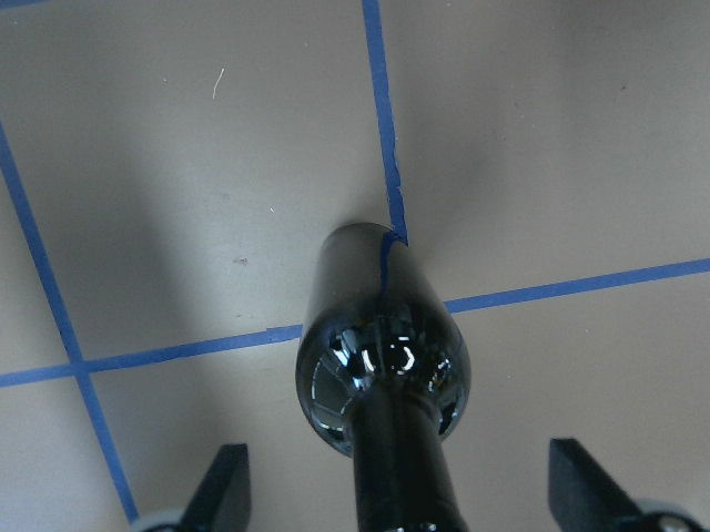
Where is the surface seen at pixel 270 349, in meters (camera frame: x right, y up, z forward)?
(-0.066, -0.063, 0.370)

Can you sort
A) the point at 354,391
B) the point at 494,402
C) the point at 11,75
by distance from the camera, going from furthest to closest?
1. the point at 494,402
2. the point at 11,75
3. the point at 354,391

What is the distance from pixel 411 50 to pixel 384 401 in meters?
0.23

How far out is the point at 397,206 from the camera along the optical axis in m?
0.34

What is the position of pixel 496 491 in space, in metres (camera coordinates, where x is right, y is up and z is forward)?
(0.110, -0.186, 0.416)

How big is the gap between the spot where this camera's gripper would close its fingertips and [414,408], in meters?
0.02

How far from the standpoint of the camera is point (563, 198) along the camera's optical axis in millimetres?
345

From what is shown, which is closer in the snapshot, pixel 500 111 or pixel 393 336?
pixel 393 336

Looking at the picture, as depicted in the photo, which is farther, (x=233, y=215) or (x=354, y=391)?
(x=233, y=215)

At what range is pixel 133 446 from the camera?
0.39 metres

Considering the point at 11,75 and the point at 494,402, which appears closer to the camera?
the point at 11,75

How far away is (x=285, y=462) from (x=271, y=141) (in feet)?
0.80

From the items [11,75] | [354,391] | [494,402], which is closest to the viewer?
[354,391]

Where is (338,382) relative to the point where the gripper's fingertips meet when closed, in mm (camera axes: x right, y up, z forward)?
(-19, 16, 29)

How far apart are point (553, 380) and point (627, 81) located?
21.5 centimetres

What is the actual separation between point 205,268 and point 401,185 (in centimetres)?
14.4

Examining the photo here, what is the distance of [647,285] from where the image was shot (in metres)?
0.37

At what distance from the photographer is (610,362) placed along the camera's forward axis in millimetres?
385

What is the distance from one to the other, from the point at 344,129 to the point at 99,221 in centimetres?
17.2

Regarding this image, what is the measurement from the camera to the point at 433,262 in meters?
0.35

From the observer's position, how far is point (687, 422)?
15.89 inches

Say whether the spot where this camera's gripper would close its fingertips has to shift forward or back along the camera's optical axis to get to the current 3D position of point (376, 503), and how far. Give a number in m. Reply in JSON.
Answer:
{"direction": "back", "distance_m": 0.030}

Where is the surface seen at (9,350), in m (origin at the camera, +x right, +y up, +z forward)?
(-0.250, -0.063, 0.362)

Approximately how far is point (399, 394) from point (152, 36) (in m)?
0.26

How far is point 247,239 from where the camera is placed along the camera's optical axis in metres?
0.34

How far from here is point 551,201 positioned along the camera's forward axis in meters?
0.34

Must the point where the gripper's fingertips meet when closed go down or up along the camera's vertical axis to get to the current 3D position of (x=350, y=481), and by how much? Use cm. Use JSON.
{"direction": "down", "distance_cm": 11.5}
